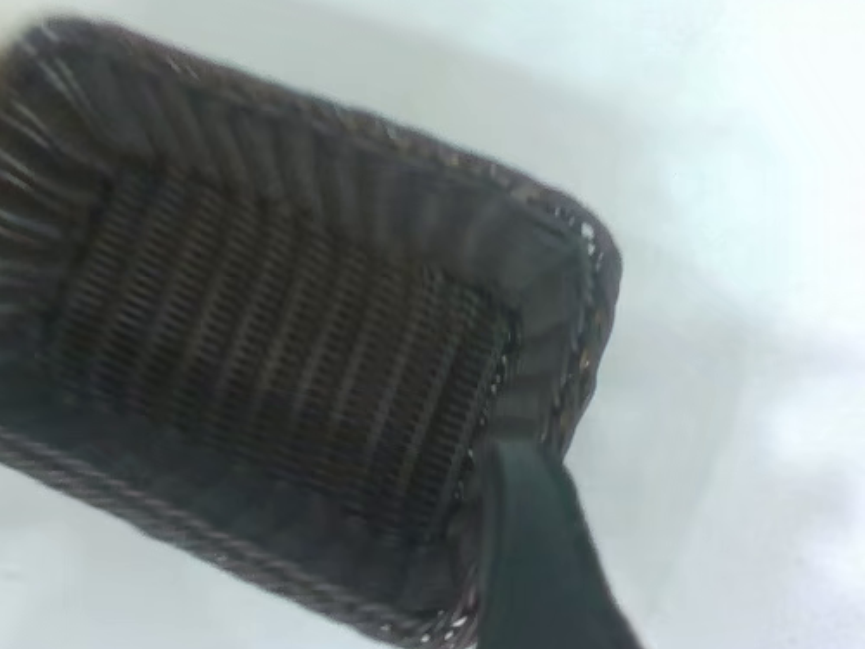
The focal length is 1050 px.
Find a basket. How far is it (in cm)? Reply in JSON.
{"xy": [241, 321], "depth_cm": 53.2}
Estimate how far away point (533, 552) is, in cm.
9.8
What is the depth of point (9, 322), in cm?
52.3
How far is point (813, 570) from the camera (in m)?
0.48
